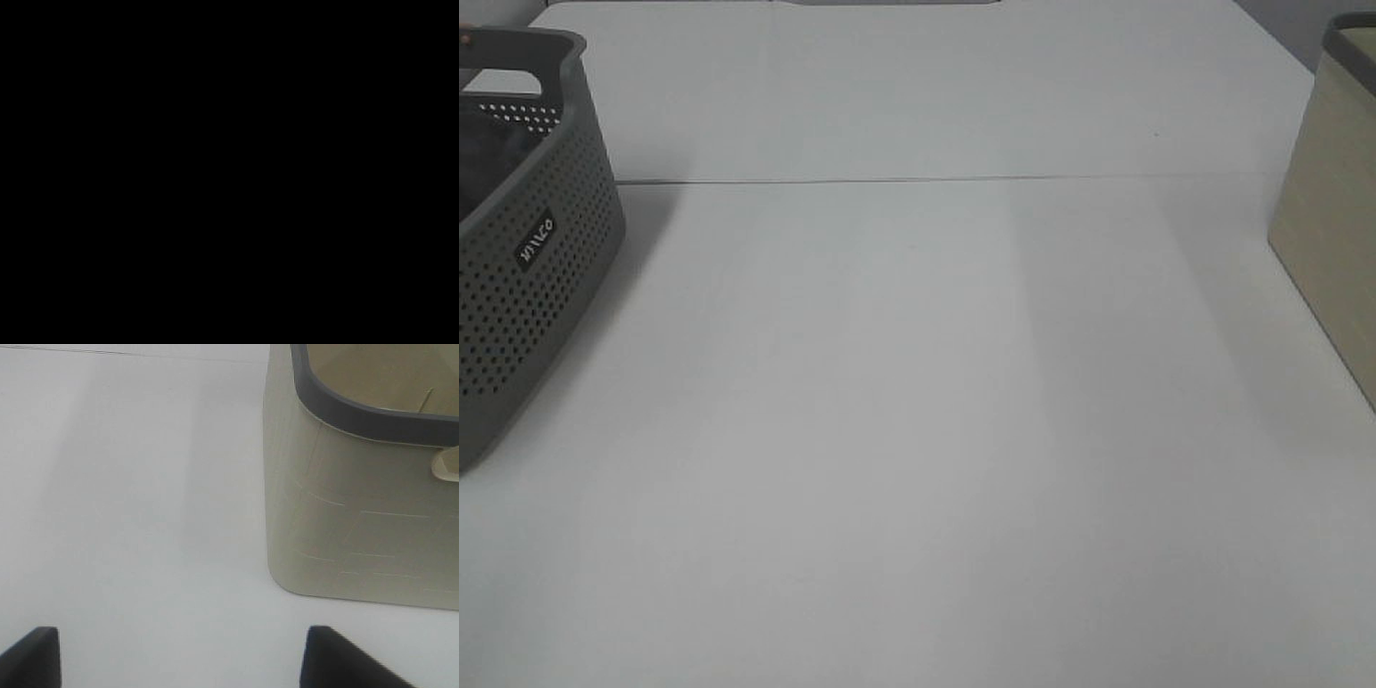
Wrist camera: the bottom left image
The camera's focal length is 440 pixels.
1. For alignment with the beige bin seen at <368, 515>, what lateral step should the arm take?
Around 13.2 centimeters to the right.
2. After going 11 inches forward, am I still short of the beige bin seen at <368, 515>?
No
